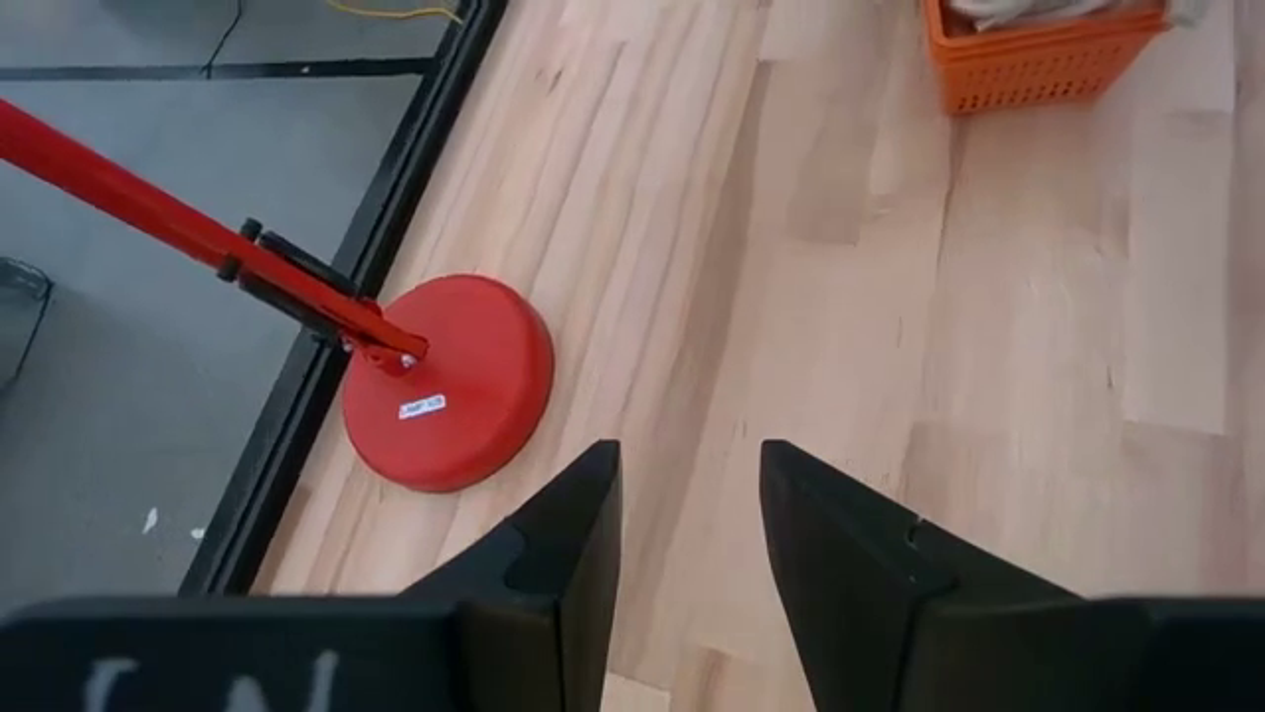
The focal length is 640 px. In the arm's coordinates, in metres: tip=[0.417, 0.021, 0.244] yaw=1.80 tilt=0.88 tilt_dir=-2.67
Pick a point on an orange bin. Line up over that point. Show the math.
Orange bin: pixel (1052, 62)
Spot straight below the gripper: (801, 629)
Gap right in the picture ≈ 0.178 m
Gap up in the picture ≈ 0.282 m
Picture right, in the arm's axes = (cos(yaw), sin(yaw)) = (cos(1.80), sin(1.80)) = (-0.227, 0.974)
Picture up, in the arm's axes = (-sin(yaw), cos(yaw)) = (-0.974, -0.227)
Move = gap right · picture right + gap up · picture up = 0.178 · (-0.227, 0.974) + 0.282 · (-0.974, -0.227) = (-0.315, 0.109) m
Goal = tip + move = (0.417, 0.021) + (-0.315, 0.109) = (0.102, 0.130) m
Distance to move = √((-0.315)² + 0.109²) = 0.333 m
Lined up already (within 0.02 m)? 0.333 ≥ 0.02, so no
